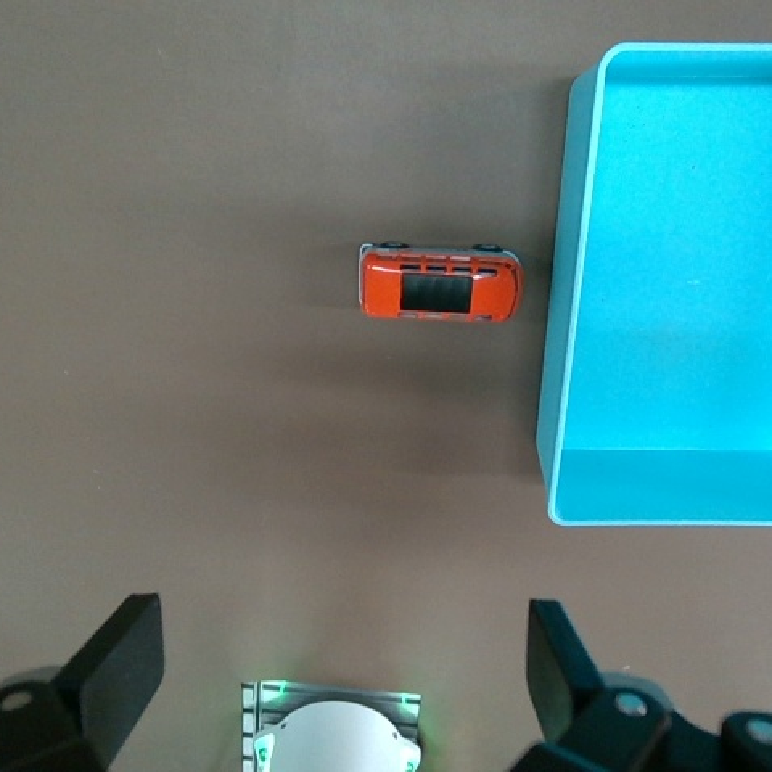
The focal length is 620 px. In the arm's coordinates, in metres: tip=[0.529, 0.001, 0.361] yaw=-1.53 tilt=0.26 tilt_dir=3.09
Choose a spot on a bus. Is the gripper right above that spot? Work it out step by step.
Bus: at (438, 285)
Going straight down, the gripper lands at: (382, 313)
Error right in the image ≈ 0.040 m
Error up in the image ≈ 0.020 m
Image right, in the arm's axes = (cos(yaw), sin(yaw)) = (cos(-1.53), sin(-1.53)) = (0.041, -0.999)
Image up, in the arm's axes = (-sin(yaw), cos(yaw)) = (0.999, 0.041)
Move = error right × image right + error up × image up = 0.040 × (0.041, -0.999) + 0.020 × (0.999, 0.041) = (0.022, -0.039) m
Target = tip + move = (0.529, 0.001) + (0.022, -0.039) = (0.551, -0.038) m
Length of the move = √(0.022² + (-0.039)²) = 0.045 m
Lined up (within 0.02 m)? 0.045 ≥ 0.02, so no
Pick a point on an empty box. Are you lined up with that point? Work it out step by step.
Empty box: at (711, 274)
Going straight down, the gripper lands at: (382, 313)
Error right in the image ≈ 0.258 m
Error up in the image ≈ 0.018 m
Image right, in the arm's axes = (cos(yaw), sin(yaw)) = (cos(-1.53), sin(-1.53)) = (0.041, -0.999)
Image up, in the arm's axes = (-sin(yaw), cos(yaw)) = (0.999, 0.041)
Move = error right × image right + error up × image up = 0.258 × (0.041, -0.999) + 0.018 × (0.999, 0.041) = (0.029, -0.257) m
Target = tip + move = (0.529, 0.001) + (0.029, -0.257) = (0.558, -0.256) m
Length of the move = √(0.029² + (-0.257)²) = 0.259 m
Lined up (within 0.02 m)? 0.259 ≥ 0.02, so no
